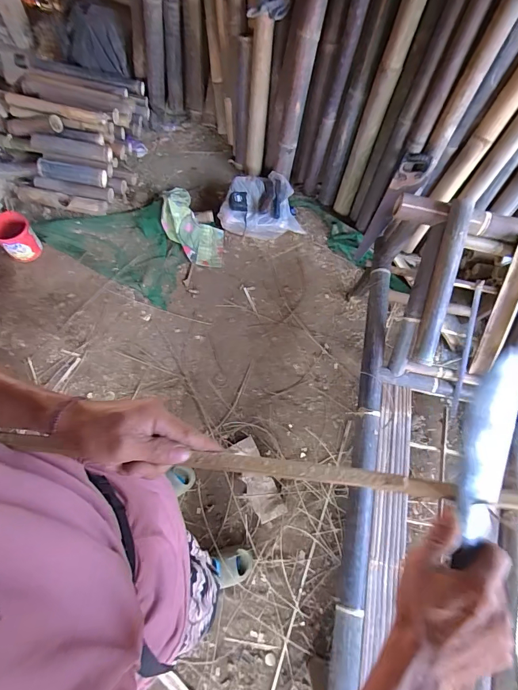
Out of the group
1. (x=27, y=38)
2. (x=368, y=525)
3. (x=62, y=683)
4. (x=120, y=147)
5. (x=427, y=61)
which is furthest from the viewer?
(x=27, y=38)

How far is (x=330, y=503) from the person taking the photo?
53.14 inches

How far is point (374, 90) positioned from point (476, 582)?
1.64 meters

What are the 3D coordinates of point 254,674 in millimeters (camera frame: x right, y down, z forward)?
(-15, 1031, 1148)

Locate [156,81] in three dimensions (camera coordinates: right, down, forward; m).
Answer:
(-0.485, -1.253, 1.743)

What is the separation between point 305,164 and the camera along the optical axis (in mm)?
1720

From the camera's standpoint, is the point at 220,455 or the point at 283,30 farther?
the point at 283,30

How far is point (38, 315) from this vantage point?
4.750 feet

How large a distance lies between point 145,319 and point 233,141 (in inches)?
41.71

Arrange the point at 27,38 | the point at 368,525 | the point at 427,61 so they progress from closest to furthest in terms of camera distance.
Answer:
the point at 368,525
the point at 427,61
the point at 27,38

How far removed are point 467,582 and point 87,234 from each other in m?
1.69

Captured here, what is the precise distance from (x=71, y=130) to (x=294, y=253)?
3.525 feet

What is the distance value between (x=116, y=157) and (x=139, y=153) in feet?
0.47

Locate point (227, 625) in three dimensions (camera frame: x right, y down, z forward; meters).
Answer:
(-0.101, 0.902, 1.180)

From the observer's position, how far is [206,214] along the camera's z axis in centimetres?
161.3

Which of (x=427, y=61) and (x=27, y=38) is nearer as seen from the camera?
(x=427, y=61)

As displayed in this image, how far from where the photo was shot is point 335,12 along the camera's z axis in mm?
1307

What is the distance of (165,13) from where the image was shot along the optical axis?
1493mm

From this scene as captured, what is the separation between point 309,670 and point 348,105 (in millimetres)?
2016

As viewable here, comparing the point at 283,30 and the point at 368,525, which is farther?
the point at 283,30

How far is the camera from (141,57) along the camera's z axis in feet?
5.47

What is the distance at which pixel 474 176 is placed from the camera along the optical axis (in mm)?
1444

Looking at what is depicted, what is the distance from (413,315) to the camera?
1151mm
